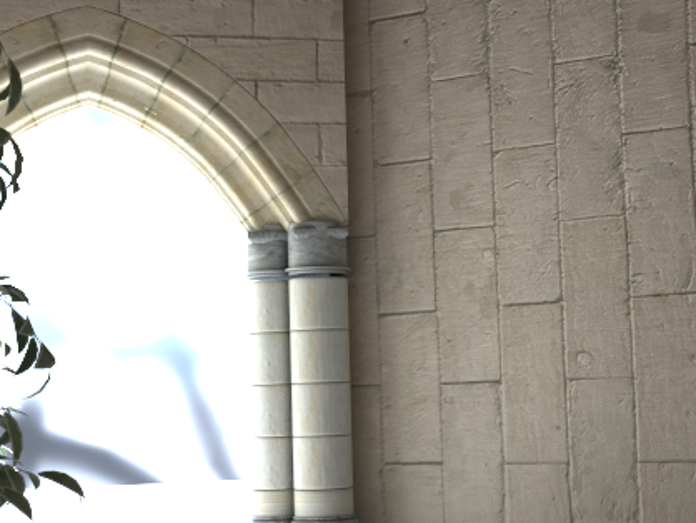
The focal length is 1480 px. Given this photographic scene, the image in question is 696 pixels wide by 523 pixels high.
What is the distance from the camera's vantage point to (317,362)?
6.46 metres

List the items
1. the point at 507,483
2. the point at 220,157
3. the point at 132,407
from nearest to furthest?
the point at 507,483 → the point at 220,157 → the point at 132,407

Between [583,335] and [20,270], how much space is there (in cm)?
342

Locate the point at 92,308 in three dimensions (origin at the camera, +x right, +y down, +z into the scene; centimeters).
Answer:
(-138, 26, 819)

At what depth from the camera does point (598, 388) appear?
19.8ft

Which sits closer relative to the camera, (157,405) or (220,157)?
(220,157)

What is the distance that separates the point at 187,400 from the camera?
27.0ft

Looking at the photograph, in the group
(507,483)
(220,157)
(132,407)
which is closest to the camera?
(507,483)

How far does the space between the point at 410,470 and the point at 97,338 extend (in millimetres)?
2365

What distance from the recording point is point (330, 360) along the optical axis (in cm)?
647

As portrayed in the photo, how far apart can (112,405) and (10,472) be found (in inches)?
244

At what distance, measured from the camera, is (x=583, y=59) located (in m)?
6.20

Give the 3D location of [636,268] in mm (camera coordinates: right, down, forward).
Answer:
(1186, 30, 5989)

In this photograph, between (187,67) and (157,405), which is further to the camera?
(157,405)

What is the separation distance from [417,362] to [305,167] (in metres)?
0.99

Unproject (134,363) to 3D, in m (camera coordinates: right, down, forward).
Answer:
(-1.16, 0.56, 8.20)

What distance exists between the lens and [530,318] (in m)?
6.26

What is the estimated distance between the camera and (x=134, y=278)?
27.1 ft

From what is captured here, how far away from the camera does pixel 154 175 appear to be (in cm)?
833

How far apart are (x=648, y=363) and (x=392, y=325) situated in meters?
1.26

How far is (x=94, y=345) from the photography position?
8178 mm

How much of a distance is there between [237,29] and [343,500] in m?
2.11

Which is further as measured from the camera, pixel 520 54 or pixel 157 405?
pixel 157 405
